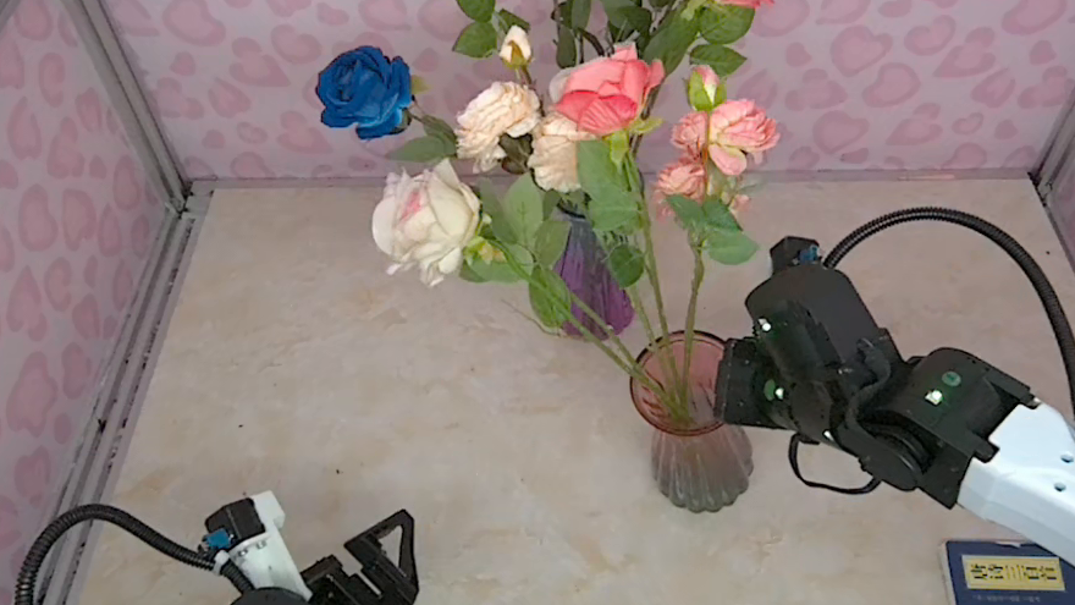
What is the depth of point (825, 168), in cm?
126.2
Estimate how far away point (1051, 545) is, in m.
0.503
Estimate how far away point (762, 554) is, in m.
0.903
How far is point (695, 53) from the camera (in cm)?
82.0
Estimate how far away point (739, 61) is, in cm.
82.6
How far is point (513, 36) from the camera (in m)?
0.716
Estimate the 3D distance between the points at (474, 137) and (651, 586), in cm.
48.0
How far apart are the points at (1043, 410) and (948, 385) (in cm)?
5.1
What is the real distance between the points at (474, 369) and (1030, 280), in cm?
60.9
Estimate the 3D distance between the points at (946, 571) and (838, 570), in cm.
9.9
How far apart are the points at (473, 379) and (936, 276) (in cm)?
58.2
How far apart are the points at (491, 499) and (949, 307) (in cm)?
59.5
